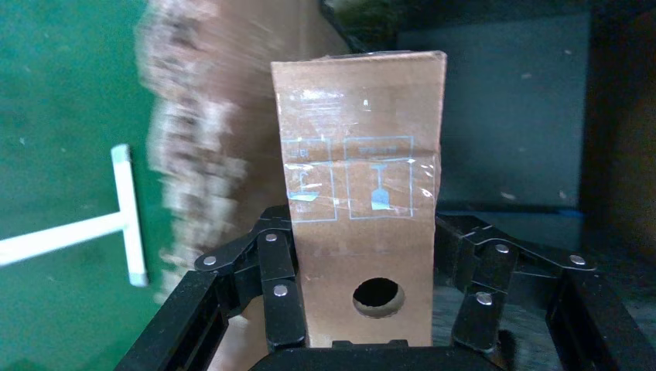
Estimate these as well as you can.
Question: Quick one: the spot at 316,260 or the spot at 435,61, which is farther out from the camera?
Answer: spot at 316,260

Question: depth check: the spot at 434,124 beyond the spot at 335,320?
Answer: No

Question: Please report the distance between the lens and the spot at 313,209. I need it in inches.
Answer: 4.9

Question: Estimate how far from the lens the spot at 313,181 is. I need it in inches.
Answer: 4.7

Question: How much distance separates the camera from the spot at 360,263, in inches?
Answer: 5.2

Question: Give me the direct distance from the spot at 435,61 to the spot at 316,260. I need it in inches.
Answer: 3.2

